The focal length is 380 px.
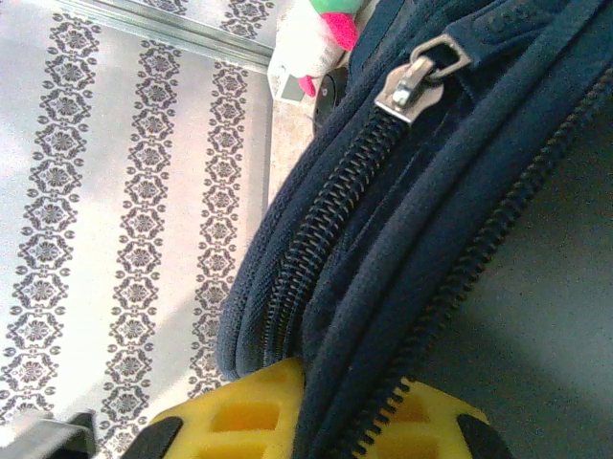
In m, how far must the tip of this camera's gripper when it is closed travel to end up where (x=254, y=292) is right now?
0.03

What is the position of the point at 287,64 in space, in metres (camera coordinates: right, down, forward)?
(-0.025, -0.222, 0.493)

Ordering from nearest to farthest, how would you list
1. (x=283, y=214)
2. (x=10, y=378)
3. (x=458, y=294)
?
(x=458, y=294)
(x=283, y=214)
(x=10, y=378)

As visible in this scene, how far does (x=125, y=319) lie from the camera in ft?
2.02

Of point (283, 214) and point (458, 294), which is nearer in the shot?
point (458, 294)

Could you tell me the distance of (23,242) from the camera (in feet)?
1.84

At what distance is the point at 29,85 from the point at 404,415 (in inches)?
29.08

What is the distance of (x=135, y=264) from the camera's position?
2.075ft

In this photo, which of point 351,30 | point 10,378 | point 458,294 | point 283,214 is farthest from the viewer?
point 10,378

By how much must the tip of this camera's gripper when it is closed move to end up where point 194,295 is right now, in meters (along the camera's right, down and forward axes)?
(-0.200, 0.076, 0.579)

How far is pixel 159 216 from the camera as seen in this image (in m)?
0.66

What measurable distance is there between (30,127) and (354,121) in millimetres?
681

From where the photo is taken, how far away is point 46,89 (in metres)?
0.59

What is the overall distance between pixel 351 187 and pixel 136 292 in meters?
0.63

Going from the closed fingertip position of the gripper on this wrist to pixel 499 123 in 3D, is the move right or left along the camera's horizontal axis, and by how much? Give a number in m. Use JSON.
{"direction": "right", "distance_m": 0.032}

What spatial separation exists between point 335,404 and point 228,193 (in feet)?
2.25

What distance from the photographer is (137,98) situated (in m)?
0.66

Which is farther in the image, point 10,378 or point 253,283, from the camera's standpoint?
point 10,378

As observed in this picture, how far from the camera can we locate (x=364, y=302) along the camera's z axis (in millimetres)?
63

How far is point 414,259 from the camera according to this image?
6.3cm

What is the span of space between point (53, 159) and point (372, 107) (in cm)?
66.5

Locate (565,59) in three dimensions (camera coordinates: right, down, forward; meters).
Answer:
(0.043, -0.029, 0.062)

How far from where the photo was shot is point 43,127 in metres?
0.59

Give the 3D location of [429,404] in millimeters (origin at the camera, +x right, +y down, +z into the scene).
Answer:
(22, 31, 67)

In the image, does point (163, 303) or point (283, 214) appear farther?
point (163, 303)

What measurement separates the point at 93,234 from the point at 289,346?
2.042 ft

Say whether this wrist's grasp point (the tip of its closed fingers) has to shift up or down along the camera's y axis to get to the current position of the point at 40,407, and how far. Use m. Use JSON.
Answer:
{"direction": "down", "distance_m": 0.223}
